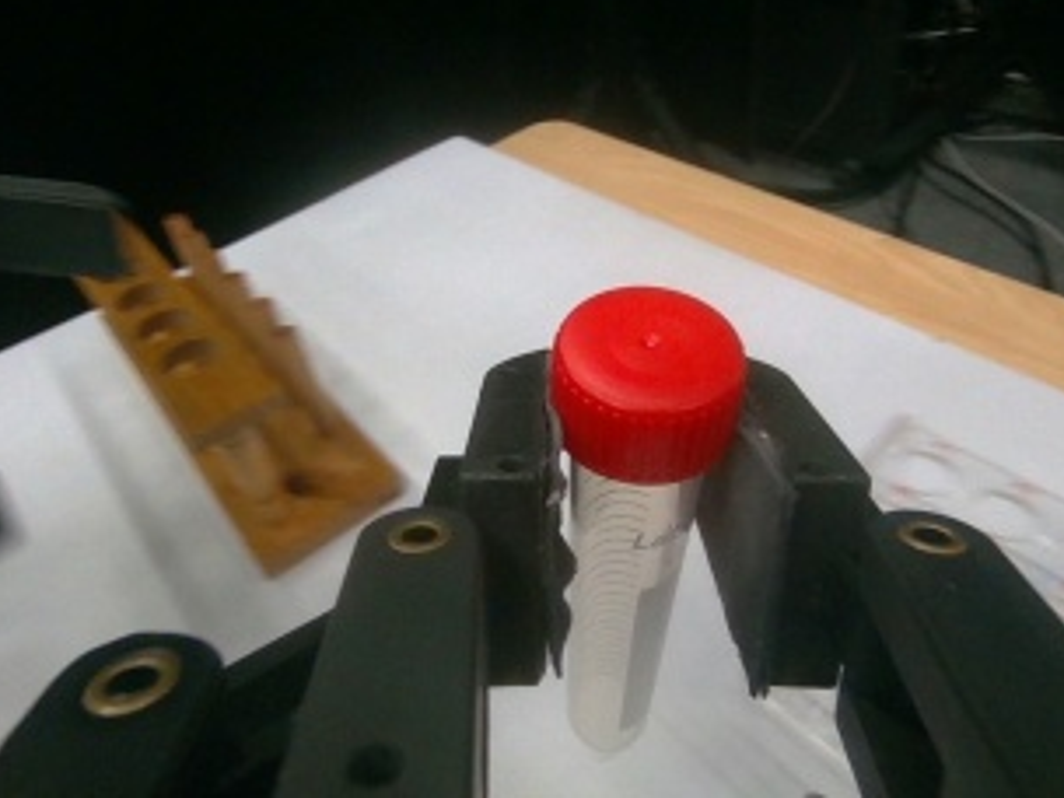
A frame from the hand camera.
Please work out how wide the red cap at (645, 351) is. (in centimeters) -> 2.0 cm
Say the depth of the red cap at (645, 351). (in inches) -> 3.2 in
